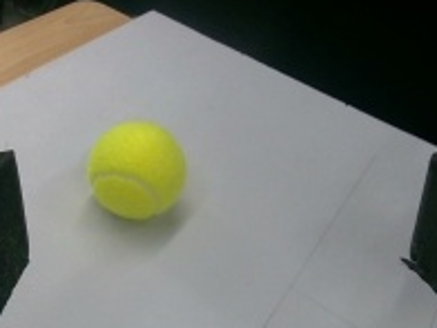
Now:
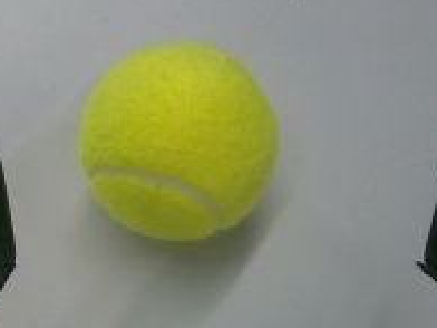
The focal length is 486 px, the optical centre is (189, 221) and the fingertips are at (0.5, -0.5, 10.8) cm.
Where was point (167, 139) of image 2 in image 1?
[132, 157]
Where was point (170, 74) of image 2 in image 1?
[133, 131]
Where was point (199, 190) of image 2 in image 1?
[145, 183]
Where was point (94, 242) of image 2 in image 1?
[90, 225]
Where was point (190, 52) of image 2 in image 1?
[143, 123]
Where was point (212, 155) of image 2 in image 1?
[153, 166]
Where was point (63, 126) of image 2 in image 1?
[73, 169]
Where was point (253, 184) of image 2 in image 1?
[173, 184]
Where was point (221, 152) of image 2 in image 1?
[157, 165]
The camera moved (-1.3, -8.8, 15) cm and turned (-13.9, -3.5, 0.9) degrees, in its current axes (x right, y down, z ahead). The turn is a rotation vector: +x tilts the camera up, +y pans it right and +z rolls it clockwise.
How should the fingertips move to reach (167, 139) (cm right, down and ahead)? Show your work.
In image 1: (132, 157)
Lens distortion: small
Corrected for the turn = (132, 157) rotated by (13.9, 3.5, -0.9) degrees = (157, 32)
Disparity in y = 32 − 139 = -107 px
Pixels from centre = 32 − 221 = -189 px
Depth = (focal length × move down − pixels from centre × move ahead) / disparity = (486 × (-8.8) − (-189) × 15) / (-107) = (-4276.8 − (-2835)) / (-107) = -1441.8 / (-107) = 13.5 cm
Right of the camera = (x − centre x) × depth / focal length = (167 − 189) × 13.5 / 486 = -0.6 cm
Down from the camera = (y − centre y) × depth / focal length = (139 − 221) × 13.5 / 486 = -2.3 cm
From the fingertips = (right, down, depth) − fingertips = (-0.6, -2.3, 13.5) − (0.5, -0.5, 10.8) = (-1.1, -1.8, 2.7) cm
Between the fingers? no
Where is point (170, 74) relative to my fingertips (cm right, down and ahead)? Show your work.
In image 1: (133, 131)
Lens distortion: small
Corrected for the turn = (133, 131) rotated by (13.9, 3.5, -0.9) degrees = (157, 2)
Disparity in y = 2 − 74 = -72 px
Pixels from centre = 2 − 221 = -219 px
Depth = (focal length × move down − pixels from centre × move ahead) / disparity = (486 × (-8.8) − (-219) × 15) / (-72) = (-4276.8 − (-3285)) / (-72) = -991.8 / (-72) = 13.8 cm
Right of the camera = (x − centre x) × depth / focal length = (170 − 189) × 13.8 / 486 = -0.5 cm
Down from the camera = (y − centre y) × depth / focal length = (74 − 221) × 13.8 / 486 = -4.2 cm
From the fingertips = (right, down, depth) − fingertips = (-0.5, -4.2, 13.8) − (0.5, -0.5, 10.8) = (-1.0, -3.7, 3.0) cm
Between the fingers? no
